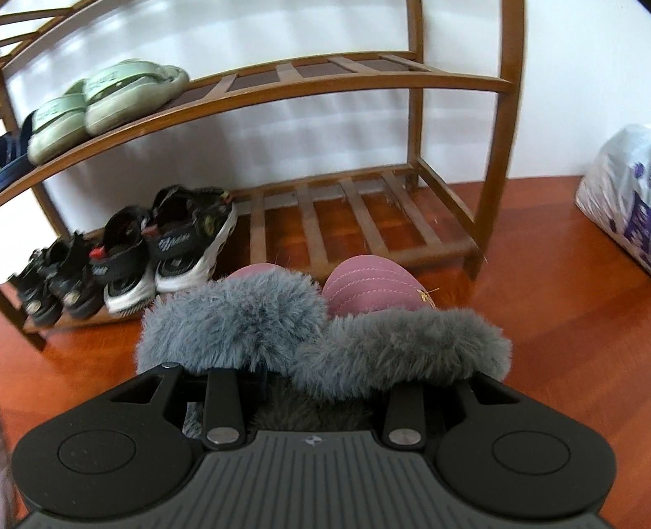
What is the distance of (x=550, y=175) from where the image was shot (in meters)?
0.542

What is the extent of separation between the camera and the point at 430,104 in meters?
0.424

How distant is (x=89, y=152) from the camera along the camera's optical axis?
183 millimetres

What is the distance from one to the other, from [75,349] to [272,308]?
0.449 m

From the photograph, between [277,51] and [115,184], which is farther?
[115,184]

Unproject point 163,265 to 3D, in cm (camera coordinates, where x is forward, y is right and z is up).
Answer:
(31.3, -18.0, -0.1)

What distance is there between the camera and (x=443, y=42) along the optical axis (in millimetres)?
352

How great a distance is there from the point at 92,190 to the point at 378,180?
49.7cm

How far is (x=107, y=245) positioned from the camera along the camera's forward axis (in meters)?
0.298

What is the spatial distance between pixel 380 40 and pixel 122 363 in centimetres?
56.1

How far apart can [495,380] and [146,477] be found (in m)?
0.088

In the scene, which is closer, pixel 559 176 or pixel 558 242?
pixel 558 242

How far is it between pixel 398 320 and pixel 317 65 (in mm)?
384

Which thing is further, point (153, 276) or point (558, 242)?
point (558, 242)

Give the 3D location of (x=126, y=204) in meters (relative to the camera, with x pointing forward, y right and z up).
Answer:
(0.452, -0.345, 0.107)

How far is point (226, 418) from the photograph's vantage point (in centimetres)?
5.9

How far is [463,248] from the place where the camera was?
0.364 metres

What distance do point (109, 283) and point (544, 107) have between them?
2.478ft

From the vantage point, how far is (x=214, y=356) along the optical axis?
0.080 m

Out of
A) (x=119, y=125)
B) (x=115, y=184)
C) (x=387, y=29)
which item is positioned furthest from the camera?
(x=115, y=184)

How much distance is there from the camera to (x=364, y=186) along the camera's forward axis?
0.486 metres

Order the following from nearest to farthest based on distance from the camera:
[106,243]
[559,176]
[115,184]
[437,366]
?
1. [437,366]
2. [106,243]
3. [115,184]
4. [559,176]

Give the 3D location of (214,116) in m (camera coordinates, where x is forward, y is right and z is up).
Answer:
(0.391, -0.158, 0.215)
